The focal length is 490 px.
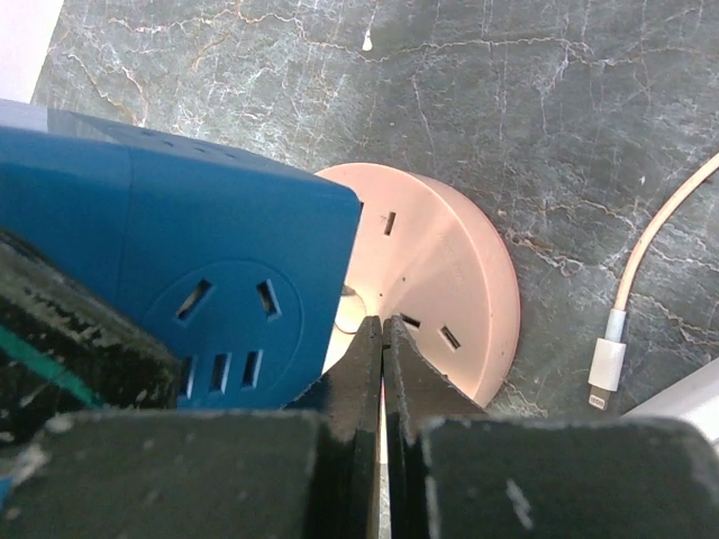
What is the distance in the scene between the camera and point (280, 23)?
0.218 m

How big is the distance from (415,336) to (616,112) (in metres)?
0.091

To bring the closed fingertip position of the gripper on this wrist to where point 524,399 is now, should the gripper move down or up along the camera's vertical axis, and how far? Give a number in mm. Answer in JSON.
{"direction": "down", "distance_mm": 26}

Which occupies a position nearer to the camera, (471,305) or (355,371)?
(355,371)

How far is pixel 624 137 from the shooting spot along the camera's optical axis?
141 mm

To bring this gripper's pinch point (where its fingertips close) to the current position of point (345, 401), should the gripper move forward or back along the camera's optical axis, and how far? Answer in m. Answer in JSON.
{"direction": "back", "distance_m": 0.066}

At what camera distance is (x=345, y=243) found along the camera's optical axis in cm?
9.7

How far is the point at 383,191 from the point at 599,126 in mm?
69

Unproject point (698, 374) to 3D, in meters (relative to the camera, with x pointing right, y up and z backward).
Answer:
(0.090, -0.028, -0.122)

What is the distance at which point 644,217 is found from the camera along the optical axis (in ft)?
0.453

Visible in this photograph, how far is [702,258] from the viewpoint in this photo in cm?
13.0

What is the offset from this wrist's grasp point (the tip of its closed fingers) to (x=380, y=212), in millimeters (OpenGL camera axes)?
(-1, 35, -5)

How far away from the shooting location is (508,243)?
0.161 metres

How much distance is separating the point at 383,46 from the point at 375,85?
0.049ft

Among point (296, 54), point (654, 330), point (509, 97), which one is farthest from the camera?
point (296, 54)

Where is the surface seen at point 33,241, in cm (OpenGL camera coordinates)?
(-4.2, 0.4, -6.5)

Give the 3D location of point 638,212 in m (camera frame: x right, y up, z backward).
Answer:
(0.083, 0.017, -0.139)

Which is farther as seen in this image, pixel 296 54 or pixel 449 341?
pixel 296 54

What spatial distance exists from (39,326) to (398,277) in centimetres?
10.3

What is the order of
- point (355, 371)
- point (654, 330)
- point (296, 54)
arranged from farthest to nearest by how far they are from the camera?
point (296, 54) → point (654, 330) → point (355, 371)

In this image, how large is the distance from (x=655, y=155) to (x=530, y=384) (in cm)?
8.0

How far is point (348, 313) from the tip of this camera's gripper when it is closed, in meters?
0.017

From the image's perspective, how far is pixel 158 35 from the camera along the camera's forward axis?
0.877ft

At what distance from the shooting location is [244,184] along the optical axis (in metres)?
0.081

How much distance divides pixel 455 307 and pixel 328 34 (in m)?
0.132

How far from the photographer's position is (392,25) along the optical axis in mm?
185

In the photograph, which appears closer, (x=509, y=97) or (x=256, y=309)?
(x=256, y=309)
